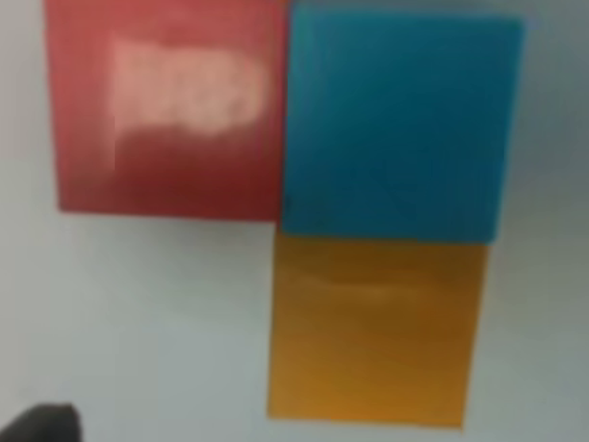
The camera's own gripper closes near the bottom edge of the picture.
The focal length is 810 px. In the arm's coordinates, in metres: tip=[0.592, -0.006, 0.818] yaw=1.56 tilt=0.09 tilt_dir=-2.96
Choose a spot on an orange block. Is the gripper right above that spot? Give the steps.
Orange block: at (370, 326)
Where the gripper would land: (355, 330)
Offset right in the image: about 0.003 m
Offset up in the image: about 0.001 m
Image right, in the arm's axes = (cos(yaw), sin(yaw)) = (cos(1.56), sin(1.56)) = (0.011, 1.000)
Image up, in the arm's axes = (-sin(yaw), cos(yaw)) = (-1.000, 0.011)
Move = offset right * image right + offset up * image up = 0.003 * (0.011, 1.000) + 0.001 * (-1.000, 0.011) = (-0.001, 0.003) m
Target = tip + move = (0.592, -0.006) + (-0.001, 0.003) = (0.591, -0.003) m
Length of the move = sqrt((-0.001)^2 + 0.003^2) = 0.003 m
Lined up (within 0.02 m)? 0.003 < 0.02, so yes
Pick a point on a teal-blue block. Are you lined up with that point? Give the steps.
Teal-blue block: at (397, 123)
Where the gripper would land: (355, 330)
Offset right in the image: about 0.008 m
Offset up in the image: about 0.041 m
Image right, in the arm's axes = (cos(yaw), sin(yaw)) = (cos(1.56), sin(1.56)) = (0.011, 1.000)
Image up, in the arm's axes = (-sin(yaw), cos(yaw)) = (-1.000, 0.011)
Move = offset right * image right + offset up * image up = 0.008 * (0.011, 1.000) + 0.041 * (-1.000, 0.011) = (-0.041, 0.008) m
Target = tip + move = (0.592, -0.006) + (-0.041, 0.008) = (0.551, 0.002) m
Length of the move = sqrt((-0.041)^2 + 0.008^2) = 0.042 m
Lined up (within 0.02 m)? 0.042 >= 0.02, so no
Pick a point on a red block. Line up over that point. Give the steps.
Red block: at (170, 96)
Where the gripper would land: (355, 330)
Offset right in the image: about -0.031 m
Offset up in the image: about 0.045 m
Image right, in the arm's axes = (cos(yaw), sin(yaw)) = (cos(1.56), sin(1.56)) = (0.011, 1.000)
Image up, in the arm's axes = (-sin(yaw), cos(yaw)) = (-1.000, 0.011)
Move = offset right * image right + offset up * image up = -0.031 * (0.011, 1.000) + 0.045 * (-1.000, 0.011) = (-0.045, -0.031) m
Target = tip + move = (0.592, -0.006) + (-0.045, -0.031) = (0.547, -0.037) m
Length of the move = sqrt((-0.045)^2 + (-0.031)^2) = 0.055 m
Lined up to begin with (within 0.02 m)? 0.055 >= 0.02, so no
